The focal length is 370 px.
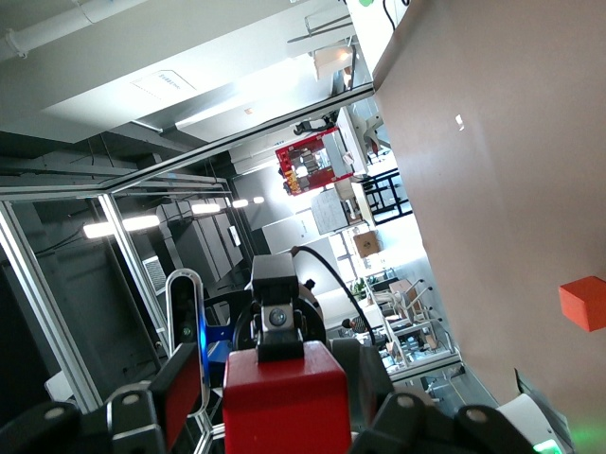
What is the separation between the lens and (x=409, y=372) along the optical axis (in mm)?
1843

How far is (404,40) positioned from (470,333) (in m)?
0.999

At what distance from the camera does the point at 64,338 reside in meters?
1.033

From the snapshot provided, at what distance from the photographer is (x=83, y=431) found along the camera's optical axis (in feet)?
0.342

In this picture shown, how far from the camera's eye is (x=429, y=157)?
1.085 meters

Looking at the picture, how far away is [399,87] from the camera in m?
1.134

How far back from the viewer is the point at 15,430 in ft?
0.318

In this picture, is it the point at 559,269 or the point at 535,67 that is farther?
the point at 559,269

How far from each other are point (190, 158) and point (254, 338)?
148.2 centimetres

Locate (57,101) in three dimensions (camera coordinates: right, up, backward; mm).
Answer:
(-1809, 926, -2644)

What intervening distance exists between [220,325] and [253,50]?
3.139 m

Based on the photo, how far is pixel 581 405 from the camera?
26.89 inches

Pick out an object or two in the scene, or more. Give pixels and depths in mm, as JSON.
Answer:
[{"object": "orange cube", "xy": [582, 303], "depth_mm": 488}, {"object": "red block", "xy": [285, 402], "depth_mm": 134}]

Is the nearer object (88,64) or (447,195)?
(447,195)

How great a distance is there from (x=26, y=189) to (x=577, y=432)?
1571 millimetres

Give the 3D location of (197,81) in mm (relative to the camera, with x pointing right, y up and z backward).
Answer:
(-938, 1276, -3166)

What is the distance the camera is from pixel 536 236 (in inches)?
25.03

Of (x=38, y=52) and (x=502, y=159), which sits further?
(x=38, y=52)
